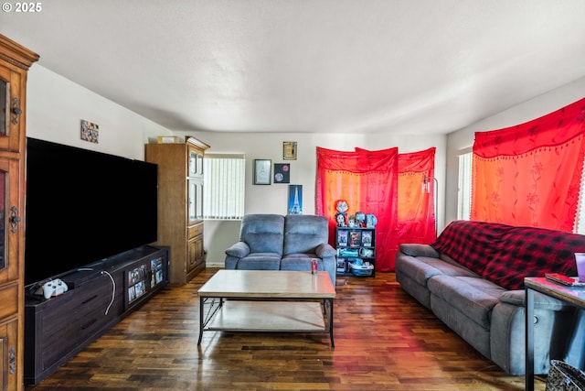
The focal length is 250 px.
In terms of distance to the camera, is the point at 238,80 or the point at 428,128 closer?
the point at 238,80

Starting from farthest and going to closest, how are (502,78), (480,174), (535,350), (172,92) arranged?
(480,174)
(172,92)
(502,78)
(535,350)

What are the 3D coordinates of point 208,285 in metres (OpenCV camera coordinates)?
(-0.75, 0.81, 2.28)

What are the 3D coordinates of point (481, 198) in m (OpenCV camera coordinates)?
(2.45, 0.04, 3.29)

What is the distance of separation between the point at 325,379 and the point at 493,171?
3006 millimetres

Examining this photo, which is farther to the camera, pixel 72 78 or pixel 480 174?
pixel 480 174

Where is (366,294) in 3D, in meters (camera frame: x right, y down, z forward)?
(0.94, 1.25, 3.21)

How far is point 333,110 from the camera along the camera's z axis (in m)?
3.07

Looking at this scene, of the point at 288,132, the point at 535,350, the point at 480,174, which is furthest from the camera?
the point at 288,132

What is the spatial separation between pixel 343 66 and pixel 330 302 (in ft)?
6.24

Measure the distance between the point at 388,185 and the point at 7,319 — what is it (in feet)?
13.9

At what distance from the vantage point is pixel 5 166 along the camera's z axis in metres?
1.23

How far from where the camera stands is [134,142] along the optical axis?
10.7 feet

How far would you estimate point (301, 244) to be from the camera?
12.1 feet

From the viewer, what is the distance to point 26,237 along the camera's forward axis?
1.68m

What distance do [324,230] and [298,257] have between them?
669 millimetres

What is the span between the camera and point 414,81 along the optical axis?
7.41ft

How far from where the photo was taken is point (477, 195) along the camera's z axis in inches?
132

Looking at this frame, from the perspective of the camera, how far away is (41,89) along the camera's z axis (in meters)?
2.09

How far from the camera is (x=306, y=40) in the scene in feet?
5.47

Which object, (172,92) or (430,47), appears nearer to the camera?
(430,47)

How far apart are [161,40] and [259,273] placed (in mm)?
2162

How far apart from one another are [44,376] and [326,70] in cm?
298
